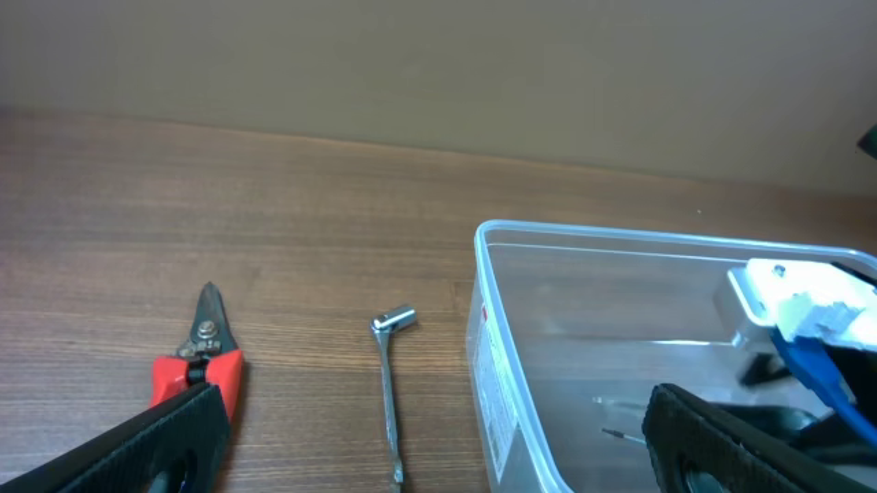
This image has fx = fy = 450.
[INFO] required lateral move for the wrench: left
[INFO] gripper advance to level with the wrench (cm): 20.1
